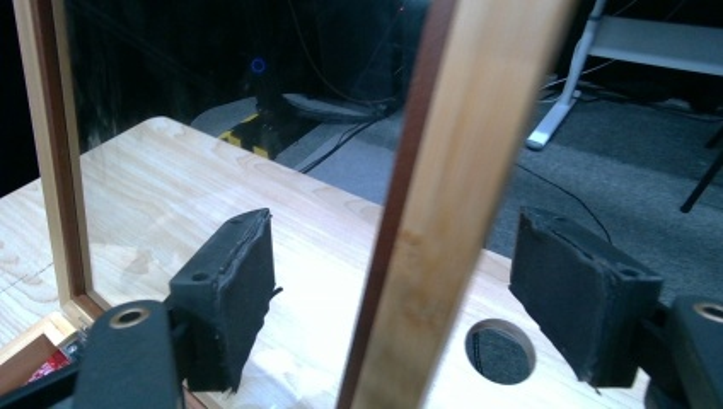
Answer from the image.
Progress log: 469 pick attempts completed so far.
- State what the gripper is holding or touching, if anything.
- The gripper's jaws are open on either side of a wooden frame post, and it doesn't appear to be holding anything.
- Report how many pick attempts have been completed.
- 469 pick attempts
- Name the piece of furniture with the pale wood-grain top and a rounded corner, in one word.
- Table
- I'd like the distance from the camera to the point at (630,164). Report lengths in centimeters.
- 138.4 centimetres.
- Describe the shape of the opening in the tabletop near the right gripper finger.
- Round, like a circle
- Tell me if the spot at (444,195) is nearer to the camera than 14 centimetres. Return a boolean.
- True
